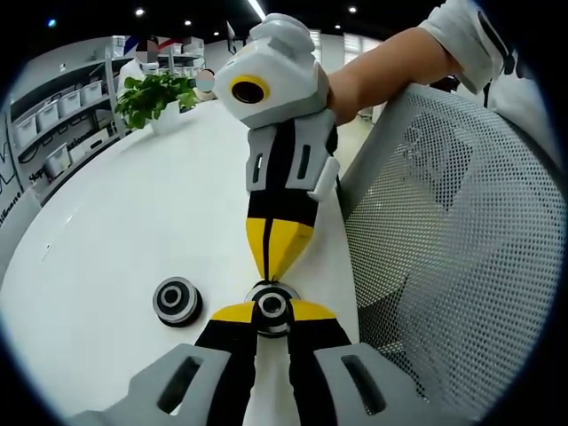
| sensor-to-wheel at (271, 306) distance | 12.3 centimetres. |
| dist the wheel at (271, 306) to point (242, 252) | 7.2 centimetres. |
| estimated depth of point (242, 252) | 18.1 centimetres. |
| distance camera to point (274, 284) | 13.8 centimetres. |
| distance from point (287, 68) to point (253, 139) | 7.7 centimetres. |
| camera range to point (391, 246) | 16.8 centimetres. |
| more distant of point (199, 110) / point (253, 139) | Point (199, 110). |
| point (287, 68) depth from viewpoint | 8.6 centimetres. |
